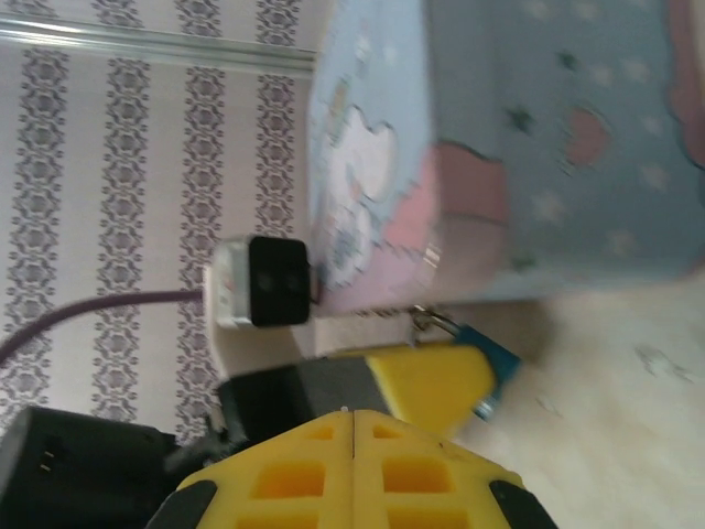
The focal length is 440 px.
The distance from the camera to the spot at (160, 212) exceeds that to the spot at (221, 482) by 72 centimetres.
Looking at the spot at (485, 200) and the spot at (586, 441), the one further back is the spot at (586, 441).
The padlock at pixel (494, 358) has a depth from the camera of 15 centimetres.
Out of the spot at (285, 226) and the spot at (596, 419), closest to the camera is the spot at (596, 419).
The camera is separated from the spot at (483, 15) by 9 centimetres.
